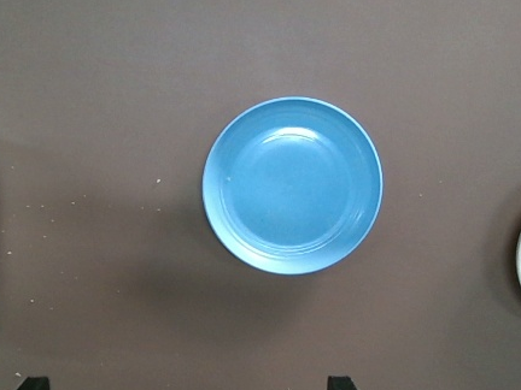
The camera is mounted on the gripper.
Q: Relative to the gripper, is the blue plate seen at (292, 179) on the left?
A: no
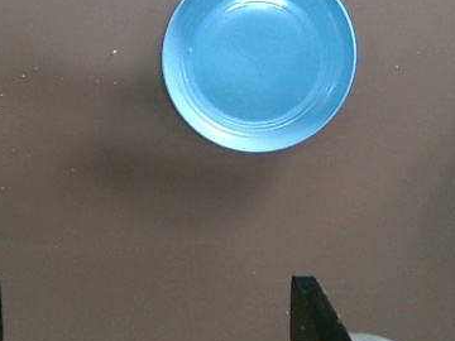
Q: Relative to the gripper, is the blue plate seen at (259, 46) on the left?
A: no
